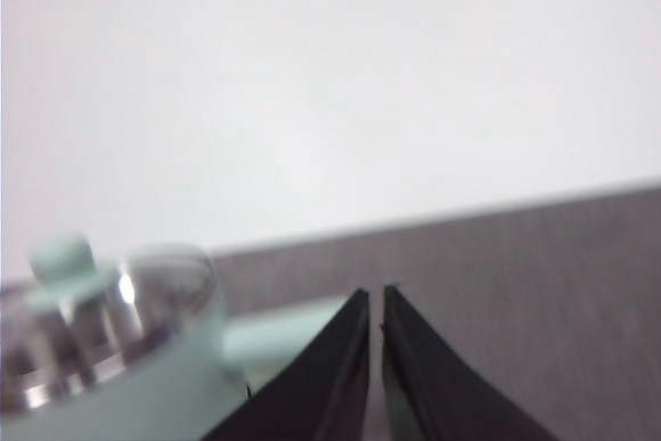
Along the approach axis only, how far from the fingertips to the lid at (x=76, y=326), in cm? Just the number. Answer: 13.8
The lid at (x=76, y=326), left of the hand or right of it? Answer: left
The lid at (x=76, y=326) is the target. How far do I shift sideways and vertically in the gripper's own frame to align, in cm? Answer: left by 16.8; down by 10.9
